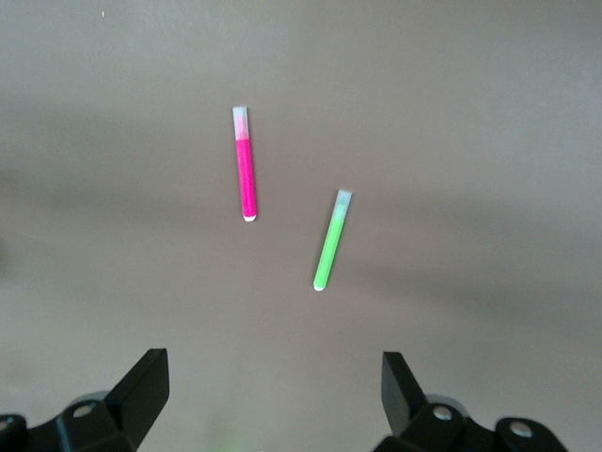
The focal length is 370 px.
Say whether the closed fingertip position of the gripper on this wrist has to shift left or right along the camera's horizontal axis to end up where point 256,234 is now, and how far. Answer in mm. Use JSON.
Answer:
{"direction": "left", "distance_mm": 48}

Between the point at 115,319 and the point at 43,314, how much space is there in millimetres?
111

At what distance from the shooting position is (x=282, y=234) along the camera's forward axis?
456 mm

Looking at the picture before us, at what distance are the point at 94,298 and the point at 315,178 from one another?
0.359 meters

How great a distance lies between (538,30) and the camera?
0.361 m

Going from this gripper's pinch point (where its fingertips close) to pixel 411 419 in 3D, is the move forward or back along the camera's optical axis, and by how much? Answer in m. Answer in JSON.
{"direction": "back", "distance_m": 0.052}

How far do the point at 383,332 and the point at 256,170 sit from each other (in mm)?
270

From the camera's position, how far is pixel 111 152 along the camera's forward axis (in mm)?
442

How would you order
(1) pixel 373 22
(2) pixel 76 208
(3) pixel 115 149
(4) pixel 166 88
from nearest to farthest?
(1) pixel 373 22
(4) pixel 166 88
(3) pixel 115 149
(2) pixel 76 208

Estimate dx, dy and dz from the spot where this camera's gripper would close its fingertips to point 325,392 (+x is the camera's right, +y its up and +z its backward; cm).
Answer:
(4.4, -18.0, -36.5)

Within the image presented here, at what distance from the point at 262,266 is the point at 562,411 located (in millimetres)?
461

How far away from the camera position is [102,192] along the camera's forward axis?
0.460m

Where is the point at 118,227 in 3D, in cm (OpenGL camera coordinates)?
(-24.2, 0.0, -47.4)

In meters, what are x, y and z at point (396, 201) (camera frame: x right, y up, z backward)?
(0.110, 0.030, -0.429)

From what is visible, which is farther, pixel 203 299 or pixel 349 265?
pixel 203 299

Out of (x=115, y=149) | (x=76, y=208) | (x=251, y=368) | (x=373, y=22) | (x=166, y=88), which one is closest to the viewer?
(x=373, y=22)

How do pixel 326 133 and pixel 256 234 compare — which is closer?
pixel 326 133

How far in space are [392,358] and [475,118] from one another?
341 mm

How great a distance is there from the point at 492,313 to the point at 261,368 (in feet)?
1.059

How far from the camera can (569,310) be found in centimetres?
45.3

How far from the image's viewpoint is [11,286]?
52.0 centimetres

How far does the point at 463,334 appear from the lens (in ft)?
1.566

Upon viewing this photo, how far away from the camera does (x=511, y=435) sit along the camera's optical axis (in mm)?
94

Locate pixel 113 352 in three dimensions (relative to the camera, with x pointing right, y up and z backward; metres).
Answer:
(-0.285, -0.188, -0.541)

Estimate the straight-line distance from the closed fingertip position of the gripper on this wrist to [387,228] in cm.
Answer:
30.4

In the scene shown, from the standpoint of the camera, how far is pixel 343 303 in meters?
0.479

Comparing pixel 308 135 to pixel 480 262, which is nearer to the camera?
pixel 308 135
